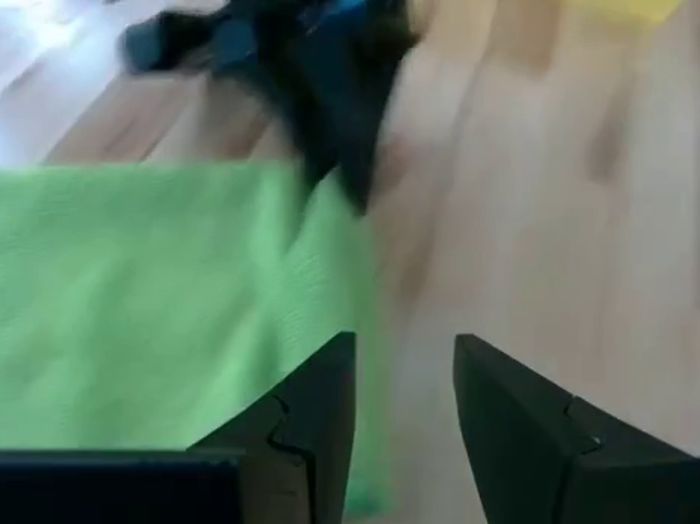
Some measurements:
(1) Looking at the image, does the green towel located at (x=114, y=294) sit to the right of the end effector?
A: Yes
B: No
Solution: B
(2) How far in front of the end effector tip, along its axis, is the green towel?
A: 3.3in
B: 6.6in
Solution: A
